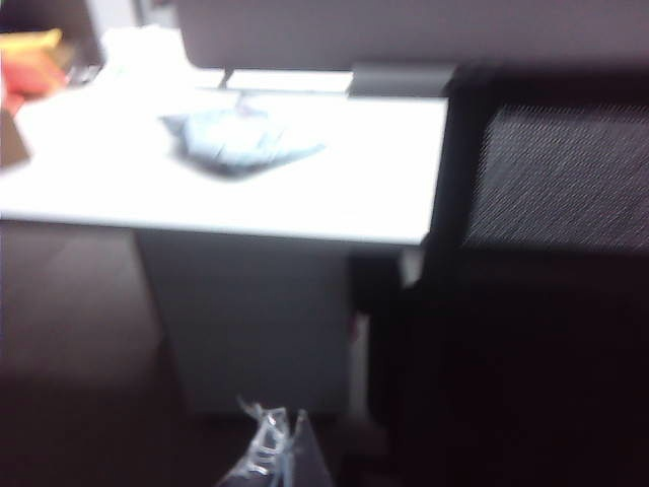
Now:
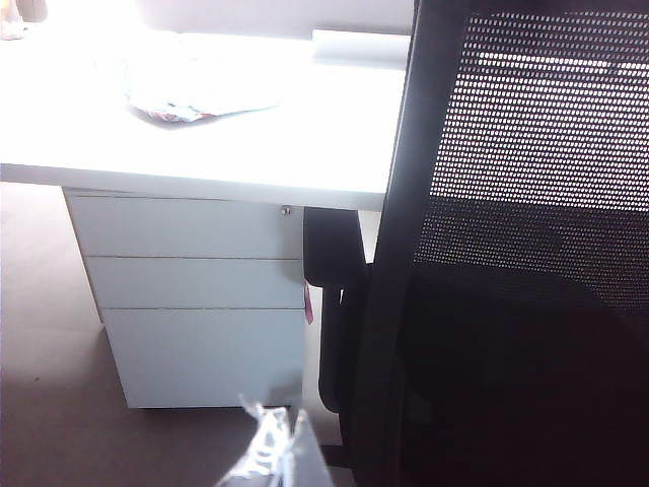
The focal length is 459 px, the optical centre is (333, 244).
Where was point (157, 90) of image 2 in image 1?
[213, 140]
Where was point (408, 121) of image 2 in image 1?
[442, 192]
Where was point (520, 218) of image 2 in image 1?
[552, 269]
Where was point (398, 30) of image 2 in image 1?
[435, 58]
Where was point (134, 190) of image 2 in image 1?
[197, 239]
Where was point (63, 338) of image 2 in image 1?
[125, 351]
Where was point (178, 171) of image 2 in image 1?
[236, 222]
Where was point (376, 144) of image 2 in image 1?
[415, 185]
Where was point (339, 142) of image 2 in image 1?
[379, 184]
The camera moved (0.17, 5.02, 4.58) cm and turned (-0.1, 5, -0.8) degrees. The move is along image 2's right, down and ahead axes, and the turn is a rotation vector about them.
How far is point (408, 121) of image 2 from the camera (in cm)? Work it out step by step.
Same point in image 1: (442, 192)
Lens distortion: small
With the camera's turn undone = (442, 192) rotated by (0.1, -5, 0.8) degrees = (401, 193)
Disparity in y = 193 - 121 = 72 px
Pixels from centre = 193 - 244 = -51 px
Depth = (focal length * move down - pixels from centre * move ahead) / disparity = (459 * 5.02 - (-51) * 4.58) / 72 = (2304.18 - (-233.58)) / 72 = 2537.76 / 72 = 35.2 cm
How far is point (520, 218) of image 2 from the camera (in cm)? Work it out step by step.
Same point in image 1: (552, 269)
Lens distortion: small
With the camera's turn undone = (552, 269) rotated by (0.1, -5, 0.8) degrees = (504, 270)
Disparity in y = 270 - 218 = 52 px
Pixels from centre = 270 - 244 = 26 px
Depth = (focal length * move down - pixels from centre * move ahead) / disparity = (459 * 5.02 - 26 * 4.58) / 52 = (2304.18 - 119.08) / 52 = 2185.1 / 52 = 42.0 cm
